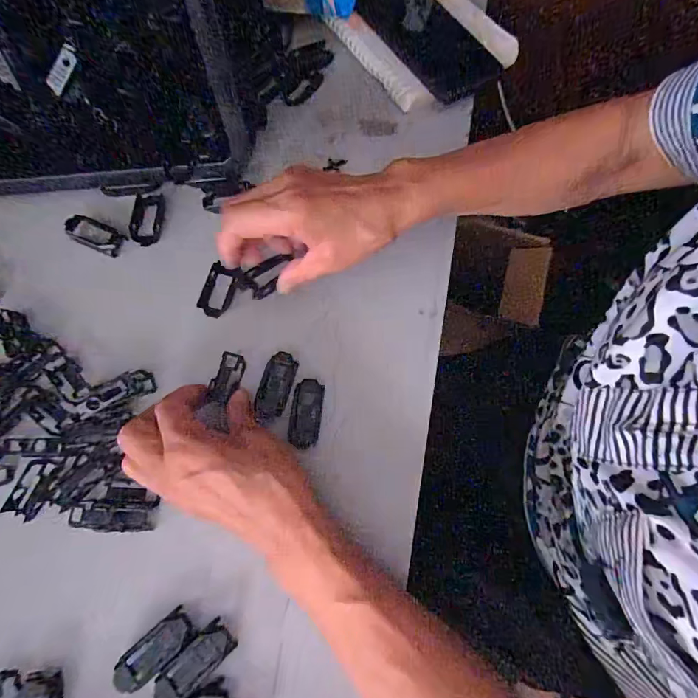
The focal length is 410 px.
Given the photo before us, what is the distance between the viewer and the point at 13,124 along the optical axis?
33.3 centimetres

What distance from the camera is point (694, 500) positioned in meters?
0.183

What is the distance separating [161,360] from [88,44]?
25.7cm

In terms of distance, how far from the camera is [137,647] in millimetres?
255

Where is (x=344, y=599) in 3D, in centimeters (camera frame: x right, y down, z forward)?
(-0.2, 14.0, 23.0)

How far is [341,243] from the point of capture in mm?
274

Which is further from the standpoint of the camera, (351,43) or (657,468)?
(351,43)

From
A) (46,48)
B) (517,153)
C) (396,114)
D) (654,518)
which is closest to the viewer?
(654,518)

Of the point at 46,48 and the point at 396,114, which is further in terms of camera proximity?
the point at 396,114

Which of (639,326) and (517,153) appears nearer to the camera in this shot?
(639,326)

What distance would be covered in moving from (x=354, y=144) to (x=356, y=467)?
0.986 feet

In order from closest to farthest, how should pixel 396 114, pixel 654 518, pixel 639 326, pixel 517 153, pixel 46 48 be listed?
1. pixel 654 518
2. pixel 639 326
3. pixel 517 153
4. pixel 46 48
5. pixel 396 114

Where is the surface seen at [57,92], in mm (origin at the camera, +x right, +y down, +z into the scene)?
(-237, -208, 333)

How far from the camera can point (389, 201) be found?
277 mm

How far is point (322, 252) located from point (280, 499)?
15.7 cm

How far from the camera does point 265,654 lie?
25.7 cm

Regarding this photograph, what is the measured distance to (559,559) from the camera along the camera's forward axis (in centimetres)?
33.9

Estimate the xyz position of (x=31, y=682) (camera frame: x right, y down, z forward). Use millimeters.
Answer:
(-194, 204, 251)

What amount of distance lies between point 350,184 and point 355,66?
237mm

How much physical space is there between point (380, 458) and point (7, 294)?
321mm

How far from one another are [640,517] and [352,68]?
1.484 ft

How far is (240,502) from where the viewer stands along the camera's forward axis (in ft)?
0.783

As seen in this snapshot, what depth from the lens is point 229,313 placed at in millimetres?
335
